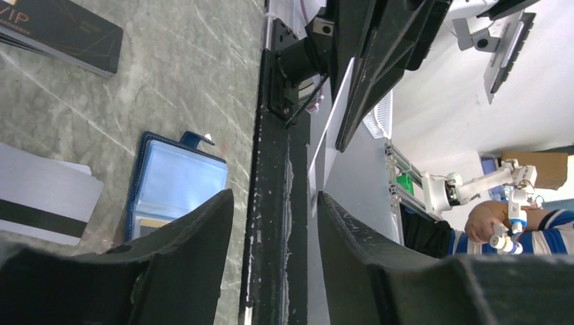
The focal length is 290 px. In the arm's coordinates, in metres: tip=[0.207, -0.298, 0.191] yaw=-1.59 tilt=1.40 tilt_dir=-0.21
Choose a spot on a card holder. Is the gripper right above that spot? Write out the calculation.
Card holder: at (180, 175)
Spot straight below the gripper: (128, 238)
Error right in the picture ≈ 0.031 m
Error up in the picture ≈ 0.067 m
Picture right, in the arm's axes = (cos(yaw), sin(yaw)) = (cos(-1.59), sin(-1.59)) = (-0.019, -1.000)
Picture up, in the arm's axes = (-sin(yaw), cos(yaw)) = (1.000, -0.019)
Move = error right × picture right + error up × picture up = 0.031 × (-0.019, -1.000) + 0.067 × (1.000, -0.019) = (0.066, -0.032) m
Goal = tip + move = (0.207, -0.298) + (0.066, -0.032) = (0.273, -0.330) m
Length of the move = √(0.066² + (-0.032)²) = 0.073 m
Lined up (within 0.02 m)? 0.073 ≥ 0.02, so no
